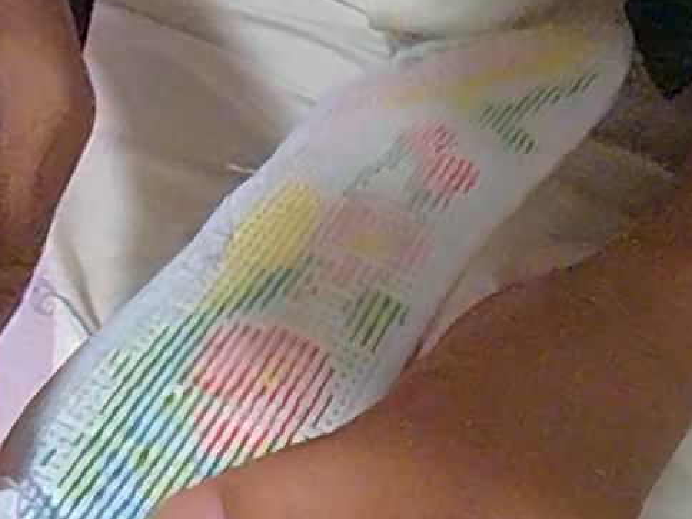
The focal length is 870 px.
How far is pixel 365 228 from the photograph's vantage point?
19.6 centimetres

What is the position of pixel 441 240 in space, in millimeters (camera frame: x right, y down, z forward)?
(21, -4, 192)

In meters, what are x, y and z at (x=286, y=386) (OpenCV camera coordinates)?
(-0.012, 0.026, 0.174)

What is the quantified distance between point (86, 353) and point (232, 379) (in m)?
0.030

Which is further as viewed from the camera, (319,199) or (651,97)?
(651,97)

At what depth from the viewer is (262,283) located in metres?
0.188

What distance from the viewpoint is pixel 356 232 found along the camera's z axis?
7.71 inches

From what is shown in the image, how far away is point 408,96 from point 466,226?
0.191 feet

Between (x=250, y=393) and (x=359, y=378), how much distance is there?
0.072 ft

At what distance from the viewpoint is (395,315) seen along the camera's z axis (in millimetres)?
183

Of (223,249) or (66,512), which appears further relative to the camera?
(223,249)

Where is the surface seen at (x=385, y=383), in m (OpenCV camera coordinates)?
(0.008, 0.025, 0.175)

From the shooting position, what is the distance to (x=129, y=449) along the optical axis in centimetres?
16.5

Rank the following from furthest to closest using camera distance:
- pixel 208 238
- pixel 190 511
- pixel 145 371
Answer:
pixel 208 238 → pixel 145 371 → pixel 190 511

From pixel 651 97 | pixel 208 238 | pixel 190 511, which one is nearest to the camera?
pixel 190 511

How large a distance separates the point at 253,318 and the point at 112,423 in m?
0.035

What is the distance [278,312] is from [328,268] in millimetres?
15

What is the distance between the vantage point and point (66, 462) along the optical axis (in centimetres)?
16.3

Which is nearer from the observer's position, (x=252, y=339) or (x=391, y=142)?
(x=252, y=339)

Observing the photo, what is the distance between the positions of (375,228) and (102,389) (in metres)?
0.067

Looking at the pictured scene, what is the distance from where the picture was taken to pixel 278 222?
0.653 feet

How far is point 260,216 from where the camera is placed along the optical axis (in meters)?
0.201

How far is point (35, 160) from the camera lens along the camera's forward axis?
6.10 inches
